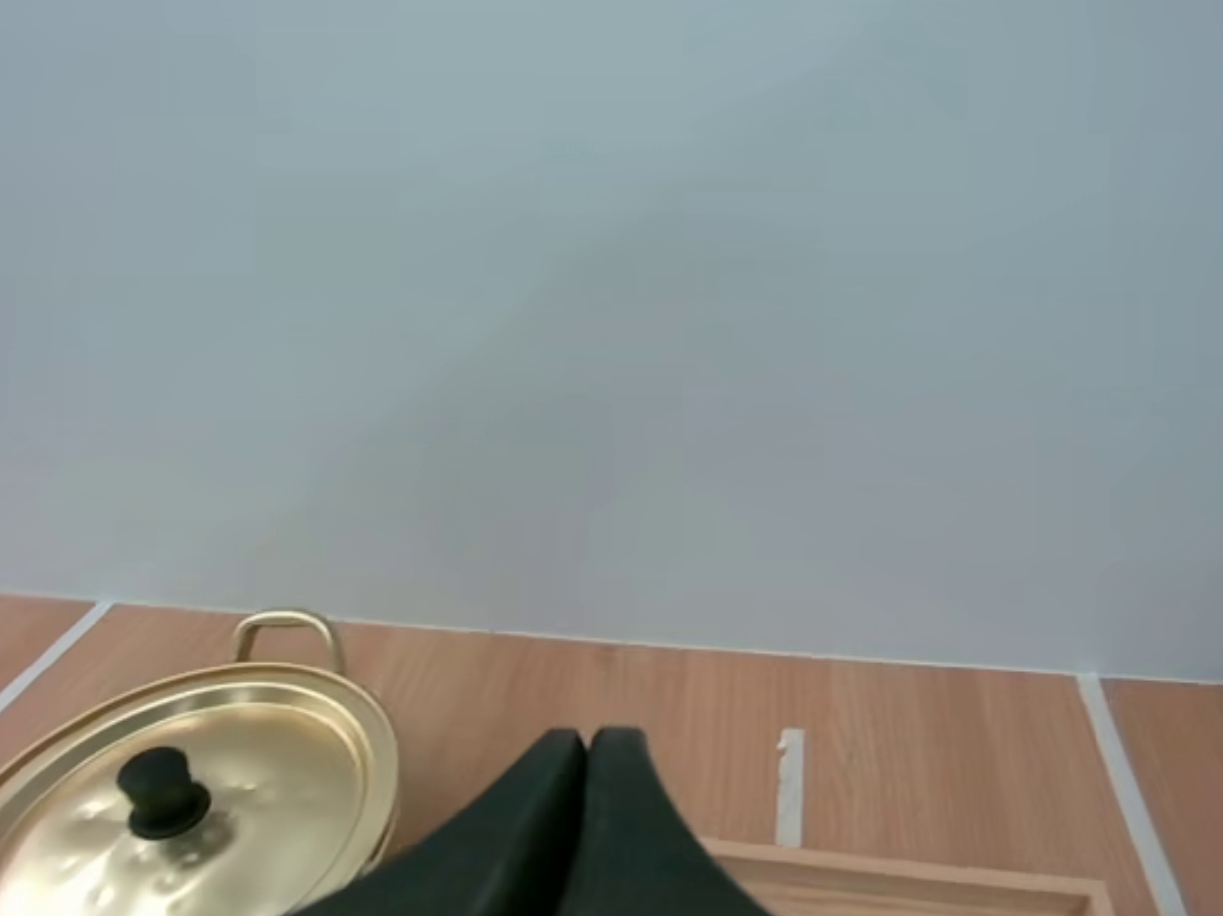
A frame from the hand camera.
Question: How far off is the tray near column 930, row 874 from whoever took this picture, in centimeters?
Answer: 35.5 cm or so.

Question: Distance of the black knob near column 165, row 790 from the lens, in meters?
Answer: Close to 0.308 m.

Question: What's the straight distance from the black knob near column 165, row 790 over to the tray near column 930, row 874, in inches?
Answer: Roughly 11.7 in.

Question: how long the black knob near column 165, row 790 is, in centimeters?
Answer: 3.3 cm, roughly.

